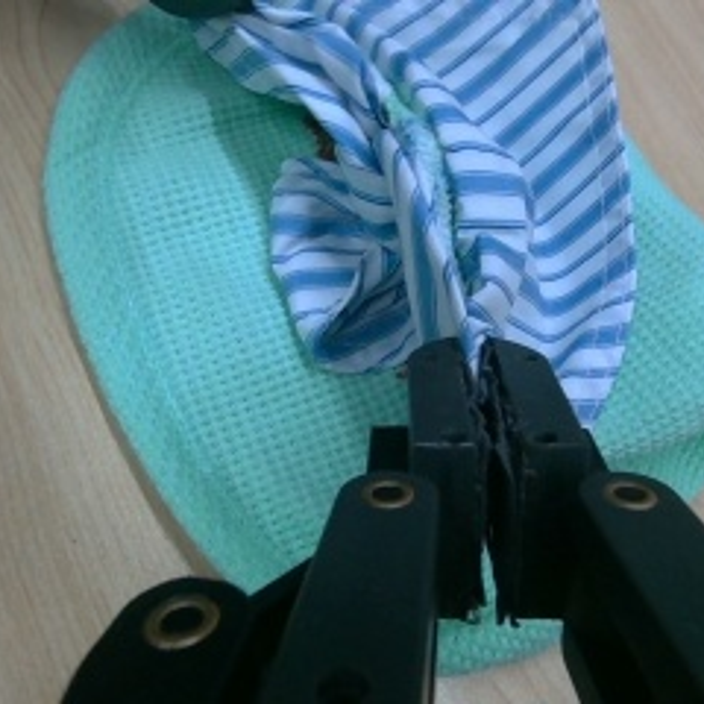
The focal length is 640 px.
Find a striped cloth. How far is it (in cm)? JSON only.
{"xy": [453, 233], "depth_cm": 11.7}
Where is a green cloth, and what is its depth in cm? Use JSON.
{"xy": [244, 423], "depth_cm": 12.6}
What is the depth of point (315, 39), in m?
0.121
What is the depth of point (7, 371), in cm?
11.8
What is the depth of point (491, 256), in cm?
11.7
